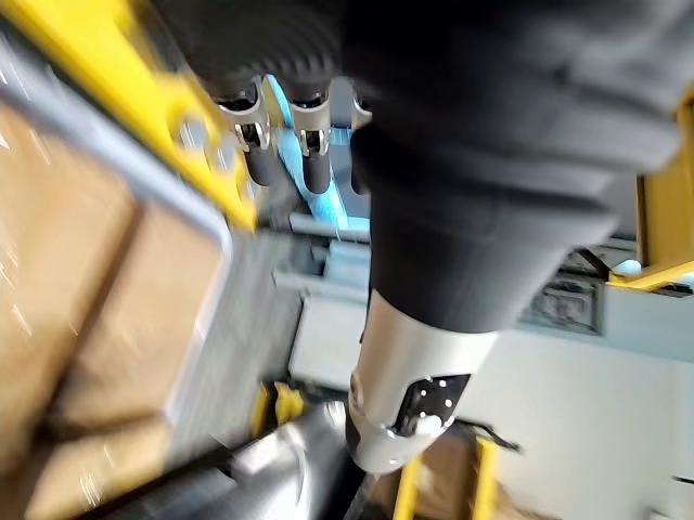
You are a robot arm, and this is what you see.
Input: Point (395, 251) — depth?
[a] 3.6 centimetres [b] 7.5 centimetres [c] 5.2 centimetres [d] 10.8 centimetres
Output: b
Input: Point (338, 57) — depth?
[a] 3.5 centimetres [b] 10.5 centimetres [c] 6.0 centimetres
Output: c
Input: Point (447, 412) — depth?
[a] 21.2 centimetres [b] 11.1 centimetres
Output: b
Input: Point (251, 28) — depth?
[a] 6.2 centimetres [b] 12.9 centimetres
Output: a
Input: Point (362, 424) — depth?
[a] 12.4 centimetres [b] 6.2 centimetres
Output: a
